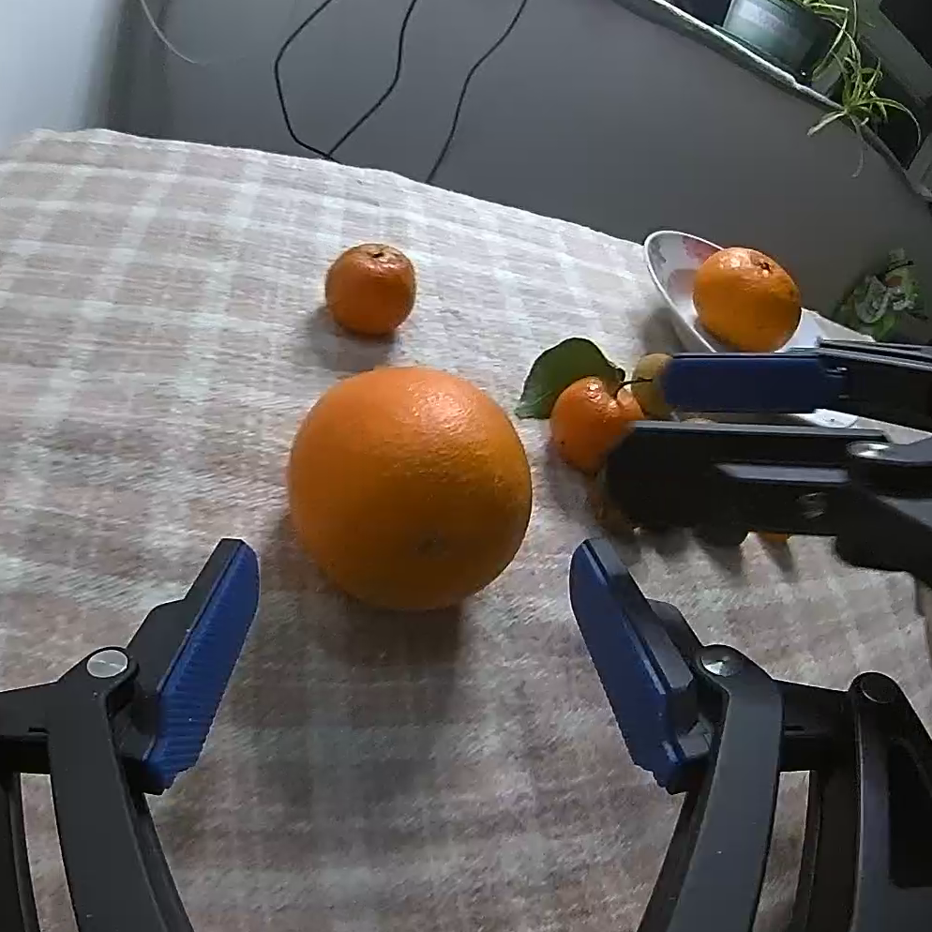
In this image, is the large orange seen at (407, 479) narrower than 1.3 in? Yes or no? No.
